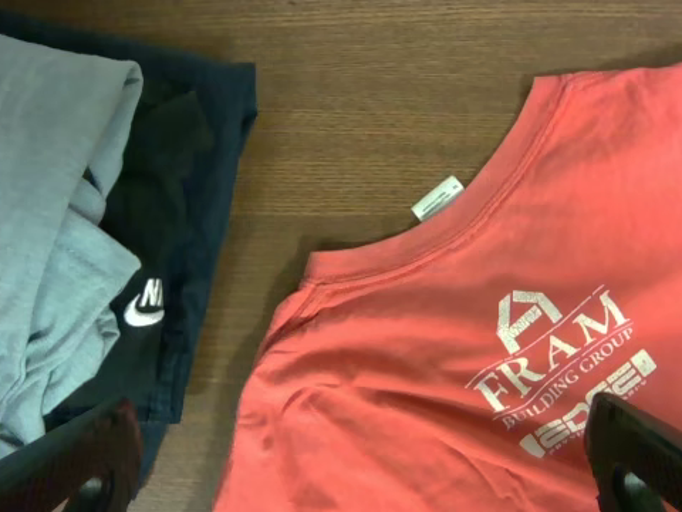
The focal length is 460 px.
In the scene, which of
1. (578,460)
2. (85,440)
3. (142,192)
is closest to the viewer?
(85,440)

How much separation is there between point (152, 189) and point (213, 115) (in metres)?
0.049

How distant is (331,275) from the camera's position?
0.279 metres

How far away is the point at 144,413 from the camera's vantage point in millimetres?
255

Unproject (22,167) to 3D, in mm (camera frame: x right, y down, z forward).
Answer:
(-135, -38, 201)

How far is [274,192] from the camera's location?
0.286 meters

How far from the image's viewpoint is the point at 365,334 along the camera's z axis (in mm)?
275

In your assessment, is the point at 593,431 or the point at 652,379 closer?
the point at 593,431

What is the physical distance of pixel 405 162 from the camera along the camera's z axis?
283 mm

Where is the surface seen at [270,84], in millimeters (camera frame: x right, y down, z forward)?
(-43, -106, 288)

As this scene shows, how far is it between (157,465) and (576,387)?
10.22 inches

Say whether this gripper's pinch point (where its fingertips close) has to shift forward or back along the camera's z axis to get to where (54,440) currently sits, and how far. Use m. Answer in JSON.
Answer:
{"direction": "back", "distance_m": 0.020}

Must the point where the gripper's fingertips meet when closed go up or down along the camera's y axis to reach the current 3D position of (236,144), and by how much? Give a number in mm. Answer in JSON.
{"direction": "up", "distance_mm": 93}

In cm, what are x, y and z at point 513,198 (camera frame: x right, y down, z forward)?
(10.7, -3.5, 27.9)

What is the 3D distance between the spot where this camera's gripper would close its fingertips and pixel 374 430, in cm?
19.3

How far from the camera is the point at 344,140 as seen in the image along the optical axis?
0.285 metres

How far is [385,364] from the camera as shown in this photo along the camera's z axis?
27.4 centimetres

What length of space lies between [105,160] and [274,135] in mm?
101

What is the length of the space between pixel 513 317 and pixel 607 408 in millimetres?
196

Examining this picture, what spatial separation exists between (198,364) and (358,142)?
167 mm

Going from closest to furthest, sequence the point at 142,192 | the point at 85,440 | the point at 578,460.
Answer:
the point at 85,440, the point at 142,192, the point at 578,460

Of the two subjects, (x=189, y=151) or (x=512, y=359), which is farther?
(x=512, y=359)

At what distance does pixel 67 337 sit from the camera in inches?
8.41

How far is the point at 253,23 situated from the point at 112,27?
0.088 m

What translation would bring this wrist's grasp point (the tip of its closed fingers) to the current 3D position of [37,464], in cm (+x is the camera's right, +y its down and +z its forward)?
(-4.8, -0.3, -2.6)

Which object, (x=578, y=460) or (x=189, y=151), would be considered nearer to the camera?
(x=189, y=151)

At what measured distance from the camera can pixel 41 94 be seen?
20.4 centimetres
